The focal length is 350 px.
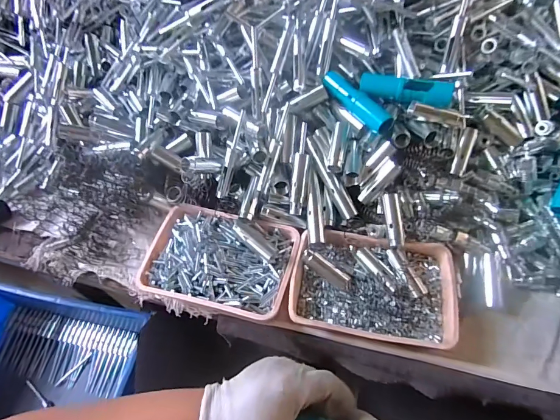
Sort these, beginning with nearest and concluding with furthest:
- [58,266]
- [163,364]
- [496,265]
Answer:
[496,265] → [58,266] → [163,364]

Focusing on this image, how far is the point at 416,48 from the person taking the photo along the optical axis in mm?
539

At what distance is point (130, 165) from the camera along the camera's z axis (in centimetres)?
53.7

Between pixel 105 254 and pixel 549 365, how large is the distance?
2.014ft

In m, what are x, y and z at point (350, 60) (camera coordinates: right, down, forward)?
(0.106, -0.225, 0.529)

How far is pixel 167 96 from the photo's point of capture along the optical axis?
54.3cm

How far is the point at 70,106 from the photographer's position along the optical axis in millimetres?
596

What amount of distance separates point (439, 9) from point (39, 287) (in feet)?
4.755

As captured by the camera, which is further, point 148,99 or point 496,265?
point 148,99

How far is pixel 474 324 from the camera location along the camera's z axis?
1.493 feet

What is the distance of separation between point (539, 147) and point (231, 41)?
47.3cm

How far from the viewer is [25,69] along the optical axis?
650mm

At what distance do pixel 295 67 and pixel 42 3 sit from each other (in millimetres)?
516

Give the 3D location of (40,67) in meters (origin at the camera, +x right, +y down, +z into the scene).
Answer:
(-0.434, -0.258, 0.637)

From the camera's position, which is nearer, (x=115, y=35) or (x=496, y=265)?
(x=496, y=265)

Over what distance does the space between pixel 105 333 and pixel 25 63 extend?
56.9 cm

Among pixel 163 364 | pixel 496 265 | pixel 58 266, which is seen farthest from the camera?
pixel 163 364

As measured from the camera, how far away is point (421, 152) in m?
0.473

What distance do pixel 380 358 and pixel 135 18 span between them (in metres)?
0.649

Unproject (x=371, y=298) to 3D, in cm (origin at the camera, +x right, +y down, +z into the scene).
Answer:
(12.1, 11.7, 46.3)

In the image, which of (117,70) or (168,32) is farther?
(117,70)

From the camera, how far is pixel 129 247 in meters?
0.545

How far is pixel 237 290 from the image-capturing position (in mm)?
467
